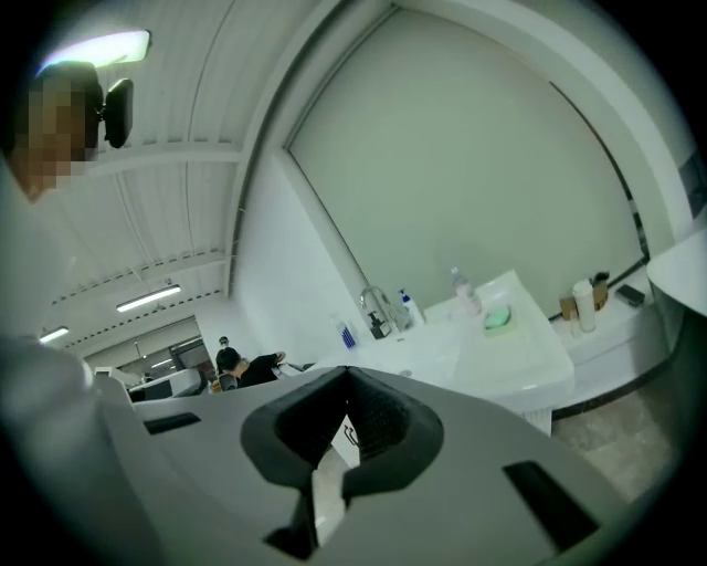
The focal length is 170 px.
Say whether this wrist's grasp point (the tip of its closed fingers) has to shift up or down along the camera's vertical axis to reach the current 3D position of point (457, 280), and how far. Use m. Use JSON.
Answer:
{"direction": "up", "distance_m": 0.071}

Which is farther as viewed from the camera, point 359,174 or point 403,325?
point 359,174

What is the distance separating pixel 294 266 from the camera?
135.6 centimetres

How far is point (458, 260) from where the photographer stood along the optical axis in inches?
29.34

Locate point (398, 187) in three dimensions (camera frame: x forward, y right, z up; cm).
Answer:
(82.5, 26.3, 54.1)

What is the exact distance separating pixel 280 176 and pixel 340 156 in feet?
1.795

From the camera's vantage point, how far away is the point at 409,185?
2.572ft

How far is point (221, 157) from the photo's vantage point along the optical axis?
1078mm

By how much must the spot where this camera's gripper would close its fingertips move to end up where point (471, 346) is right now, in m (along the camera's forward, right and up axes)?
(0.224, 0.291, -0.090)

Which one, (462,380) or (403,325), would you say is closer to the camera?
(462,380)

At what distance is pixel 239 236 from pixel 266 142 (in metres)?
1.484

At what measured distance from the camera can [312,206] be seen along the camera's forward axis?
1146mm

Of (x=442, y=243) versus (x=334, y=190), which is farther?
(x=334, y=190)

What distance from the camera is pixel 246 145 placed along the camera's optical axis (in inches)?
44.33

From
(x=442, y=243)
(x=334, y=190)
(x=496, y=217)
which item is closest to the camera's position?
(x=496, y=217)

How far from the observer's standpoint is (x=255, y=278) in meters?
2.099

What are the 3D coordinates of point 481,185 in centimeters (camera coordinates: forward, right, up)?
(57.6, 59.2, 45.6)

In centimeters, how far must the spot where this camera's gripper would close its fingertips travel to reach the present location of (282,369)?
152.2

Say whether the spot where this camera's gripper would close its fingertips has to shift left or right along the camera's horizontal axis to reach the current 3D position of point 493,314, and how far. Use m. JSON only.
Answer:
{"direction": "right", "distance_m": 0.383}

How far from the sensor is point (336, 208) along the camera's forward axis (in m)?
1.135

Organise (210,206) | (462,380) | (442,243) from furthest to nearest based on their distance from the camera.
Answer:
1. (210,206)
2. (442,243)
3. (462,380)

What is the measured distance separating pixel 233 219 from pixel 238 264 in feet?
3.116

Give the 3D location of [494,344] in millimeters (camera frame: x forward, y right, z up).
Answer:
(276, 302, -123)

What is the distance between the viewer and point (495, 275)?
65.3 cm

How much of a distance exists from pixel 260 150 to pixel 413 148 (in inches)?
59.87

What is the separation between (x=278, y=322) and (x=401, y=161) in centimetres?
200.6

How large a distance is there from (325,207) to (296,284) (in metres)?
0.683
